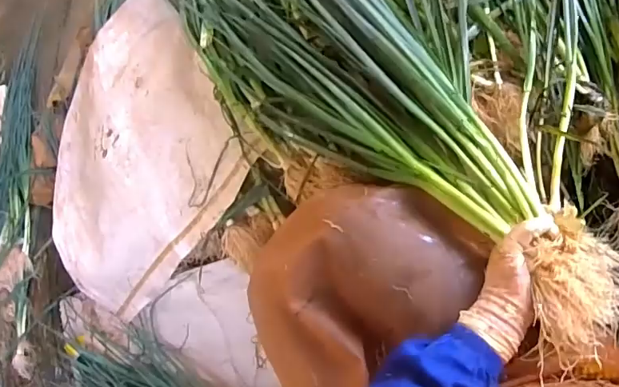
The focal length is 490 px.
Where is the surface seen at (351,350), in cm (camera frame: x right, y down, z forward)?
(4.1, 17.5, 53.1)

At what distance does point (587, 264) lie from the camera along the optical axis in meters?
0.429

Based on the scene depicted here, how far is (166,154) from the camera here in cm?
90.2

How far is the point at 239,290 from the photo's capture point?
92.1 cm

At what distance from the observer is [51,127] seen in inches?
56.24

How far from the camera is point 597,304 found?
16.47 inches

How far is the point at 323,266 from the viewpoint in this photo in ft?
1.826

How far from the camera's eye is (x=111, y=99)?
0.978m

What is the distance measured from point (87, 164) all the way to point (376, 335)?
0.803 meters

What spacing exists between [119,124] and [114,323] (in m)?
0.480

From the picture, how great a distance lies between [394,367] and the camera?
1.498 ft

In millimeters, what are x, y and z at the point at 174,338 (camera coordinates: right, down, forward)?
(-317, 313, 1042)

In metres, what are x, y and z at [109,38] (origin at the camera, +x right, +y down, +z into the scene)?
(-0.475, -0.335, 1.016)

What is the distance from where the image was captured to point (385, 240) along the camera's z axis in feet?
1.709
